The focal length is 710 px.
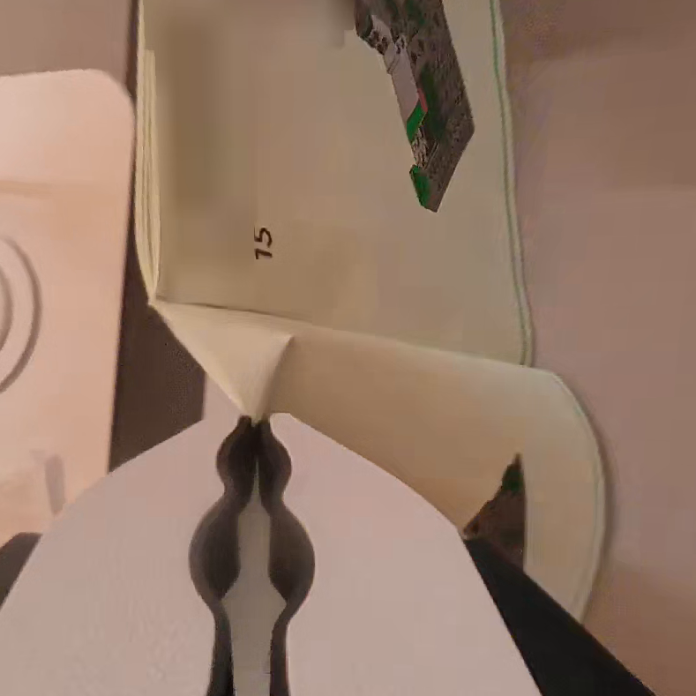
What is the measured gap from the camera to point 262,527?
0.287 meters

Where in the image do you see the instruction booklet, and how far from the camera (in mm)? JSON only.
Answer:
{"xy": [321, 139], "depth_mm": 180}

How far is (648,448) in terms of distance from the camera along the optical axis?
26.9cm

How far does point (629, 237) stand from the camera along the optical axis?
286mm

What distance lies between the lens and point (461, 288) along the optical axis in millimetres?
241

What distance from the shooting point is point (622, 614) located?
258 mm

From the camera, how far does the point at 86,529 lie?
0.089m

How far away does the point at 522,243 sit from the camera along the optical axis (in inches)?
11.50

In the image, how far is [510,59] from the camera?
307 millimetres
